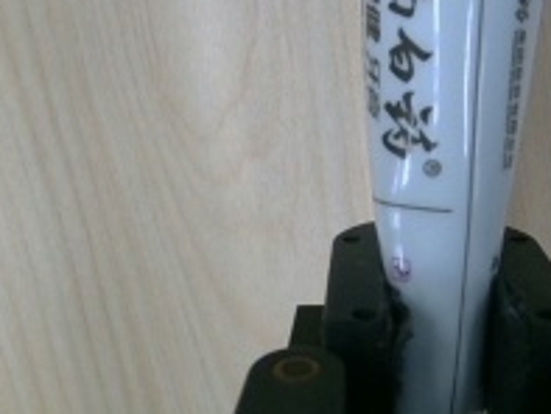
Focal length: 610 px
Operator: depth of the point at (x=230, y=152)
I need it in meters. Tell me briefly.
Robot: 0.167 m, roughly.
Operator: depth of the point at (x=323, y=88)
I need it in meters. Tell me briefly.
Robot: 0.157 m, roughly.
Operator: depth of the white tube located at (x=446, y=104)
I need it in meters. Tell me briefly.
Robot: 0.062 m, roughly.
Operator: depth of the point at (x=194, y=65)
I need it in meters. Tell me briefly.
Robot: 0.166 m, roughly.
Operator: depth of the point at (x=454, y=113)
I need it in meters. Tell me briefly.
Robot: 0.062 m, roughly.
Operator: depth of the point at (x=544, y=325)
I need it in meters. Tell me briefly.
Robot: 0.063 m, roughly.
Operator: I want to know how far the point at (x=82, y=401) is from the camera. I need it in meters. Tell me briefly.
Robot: 0.196 m or so.
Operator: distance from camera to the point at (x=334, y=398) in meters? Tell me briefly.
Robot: The depth is 0.060 m.
